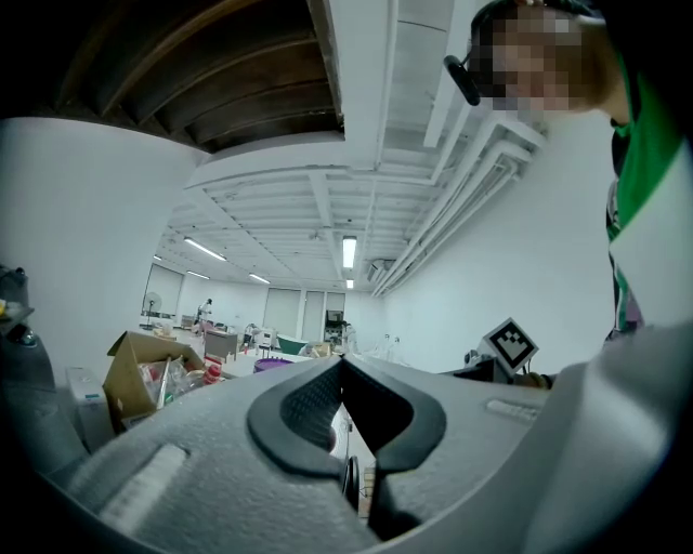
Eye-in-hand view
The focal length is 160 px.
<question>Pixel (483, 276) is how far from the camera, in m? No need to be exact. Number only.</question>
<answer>1.4</answer>
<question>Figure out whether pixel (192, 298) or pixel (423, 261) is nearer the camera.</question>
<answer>pixel (423, 261)</answer>
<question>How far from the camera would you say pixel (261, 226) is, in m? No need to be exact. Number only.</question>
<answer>2.6</answer>
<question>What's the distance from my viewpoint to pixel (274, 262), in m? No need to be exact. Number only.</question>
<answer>4.2</answer>
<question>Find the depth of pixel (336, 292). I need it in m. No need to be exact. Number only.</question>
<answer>4.8</answer>
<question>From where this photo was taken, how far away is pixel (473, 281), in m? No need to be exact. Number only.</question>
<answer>1.5</answer>
